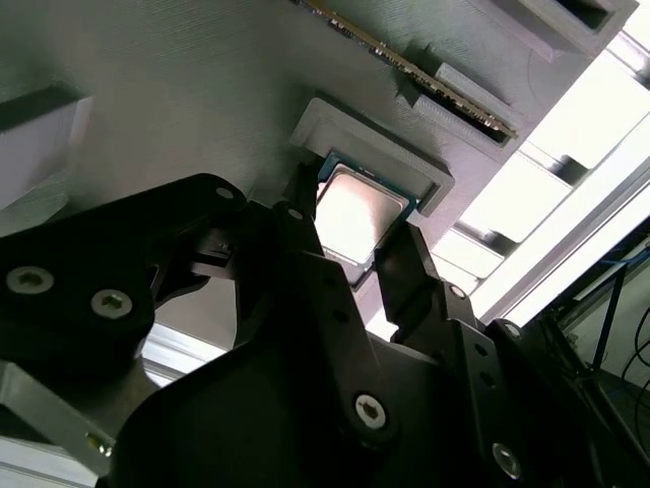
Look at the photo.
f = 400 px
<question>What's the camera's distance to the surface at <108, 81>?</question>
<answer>It's roughly 13.8 cm from the lens.</answer>
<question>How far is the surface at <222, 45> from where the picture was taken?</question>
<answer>Roughly 13.1 cm from the viewpoint.</answer>
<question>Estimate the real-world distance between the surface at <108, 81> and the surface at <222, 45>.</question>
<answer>Approximately 4.3 cm.</answer>
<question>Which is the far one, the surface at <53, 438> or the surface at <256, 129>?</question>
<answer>It would be the surface at <256, 129>.</answer>
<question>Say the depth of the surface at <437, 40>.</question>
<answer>The camera is 12.8 cm from the surface at <437, 40>.</answer>
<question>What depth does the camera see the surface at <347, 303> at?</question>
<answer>Around 8.8 cm.</answer>
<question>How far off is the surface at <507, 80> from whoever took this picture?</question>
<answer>Approximately 13.5 cm.</answer>
